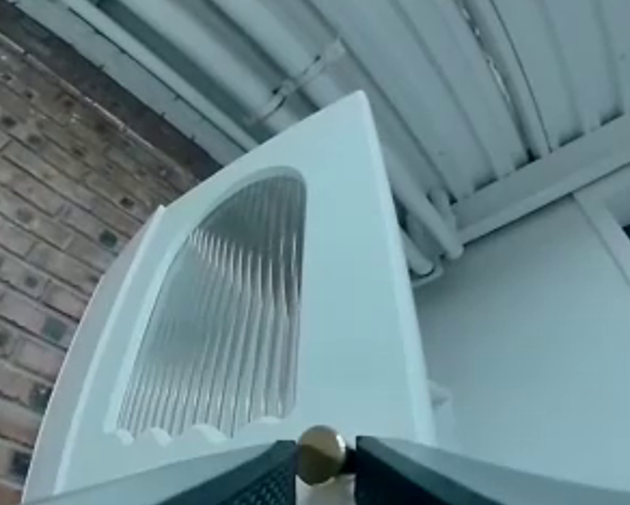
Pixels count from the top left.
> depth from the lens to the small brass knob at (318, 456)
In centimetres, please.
10.2
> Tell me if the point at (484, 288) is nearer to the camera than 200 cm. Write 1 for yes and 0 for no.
1
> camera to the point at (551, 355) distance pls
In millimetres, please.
1051
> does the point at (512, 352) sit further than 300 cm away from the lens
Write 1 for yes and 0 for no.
0
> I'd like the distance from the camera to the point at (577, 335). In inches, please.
40.0
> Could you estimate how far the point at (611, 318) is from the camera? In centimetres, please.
94.7
